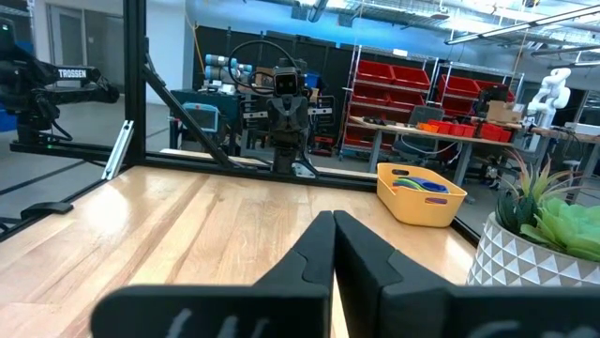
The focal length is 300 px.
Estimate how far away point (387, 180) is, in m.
0.751
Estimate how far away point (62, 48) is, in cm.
457.2
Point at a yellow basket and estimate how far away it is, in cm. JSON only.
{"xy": [419, 207], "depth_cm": 59.4}
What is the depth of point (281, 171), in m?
0.761
